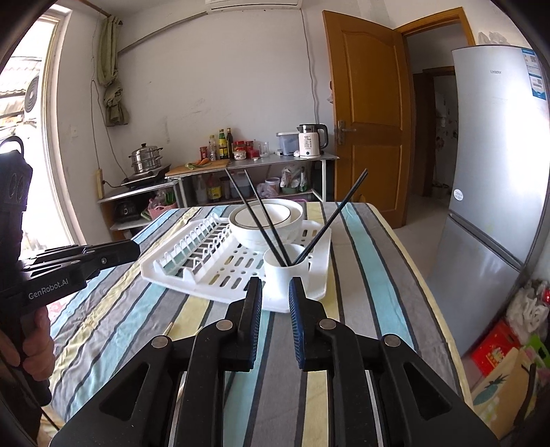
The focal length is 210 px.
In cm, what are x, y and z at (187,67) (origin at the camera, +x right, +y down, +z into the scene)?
(-73.3, -139.6, 129.1)

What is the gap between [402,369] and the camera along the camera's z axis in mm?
51

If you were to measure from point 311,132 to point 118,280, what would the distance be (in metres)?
1.33

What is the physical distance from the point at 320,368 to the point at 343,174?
5.341 ft

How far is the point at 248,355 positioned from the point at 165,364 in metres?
0.03

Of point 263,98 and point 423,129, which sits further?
point 423,129

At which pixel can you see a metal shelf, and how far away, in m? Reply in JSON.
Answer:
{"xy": [251, 165], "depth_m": 1.327}

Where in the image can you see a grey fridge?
[495, 172]

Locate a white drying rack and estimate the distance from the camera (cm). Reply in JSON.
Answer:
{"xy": [193, 285], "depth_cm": 35.1}

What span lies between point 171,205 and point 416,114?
3.16 metres

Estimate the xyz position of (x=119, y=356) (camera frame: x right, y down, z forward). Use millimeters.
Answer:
(-233, 190, 214)

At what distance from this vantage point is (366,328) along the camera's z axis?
0.842 ft

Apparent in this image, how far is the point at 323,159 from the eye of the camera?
4.426ft

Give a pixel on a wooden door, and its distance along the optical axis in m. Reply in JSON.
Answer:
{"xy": [368, 103], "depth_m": 1.282}

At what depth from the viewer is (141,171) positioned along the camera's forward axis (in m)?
1.33

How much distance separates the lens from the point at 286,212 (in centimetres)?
44.9

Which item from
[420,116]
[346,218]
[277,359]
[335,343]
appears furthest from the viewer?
[420,116]

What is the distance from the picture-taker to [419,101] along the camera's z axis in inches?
79.24

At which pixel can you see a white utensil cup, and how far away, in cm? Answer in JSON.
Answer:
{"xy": [283, 275], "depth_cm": 29.1}

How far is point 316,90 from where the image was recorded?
152.2cm

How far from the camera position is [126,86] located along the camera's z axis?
1229 mm

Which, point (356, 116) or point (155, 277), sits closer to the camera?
point (155, 277)

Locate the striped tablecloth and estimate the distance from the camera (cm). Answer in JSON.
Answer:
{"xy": [361, 275], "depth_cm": 35.6}
